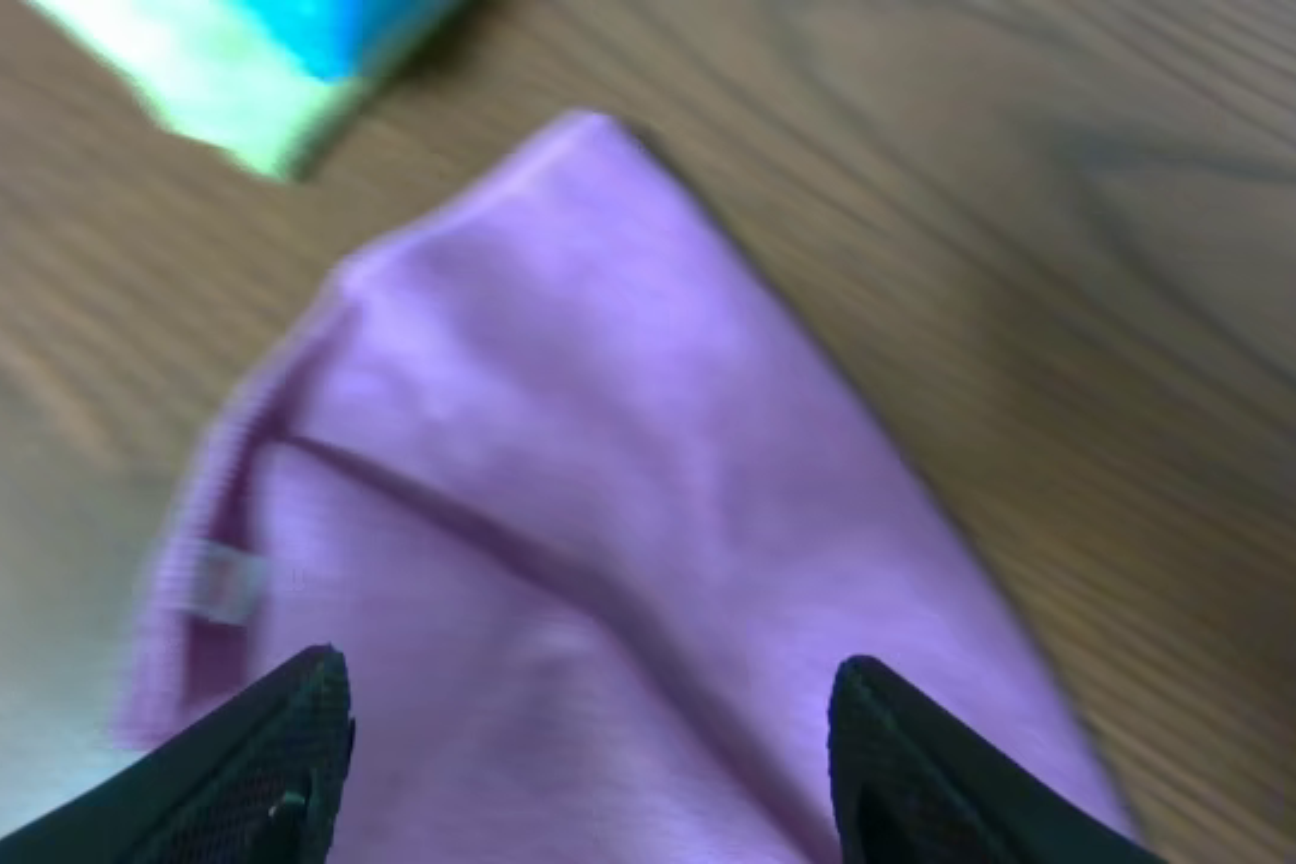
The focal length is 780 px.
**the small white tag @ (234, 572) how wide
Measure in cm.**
2.1 cm

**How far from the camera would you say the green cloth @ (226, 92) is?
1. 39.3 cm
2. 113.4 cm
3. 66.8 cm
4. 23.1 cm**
4

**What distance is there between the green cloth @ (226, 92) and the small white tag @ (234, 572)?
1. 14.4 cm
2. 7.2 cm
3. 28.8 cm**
1

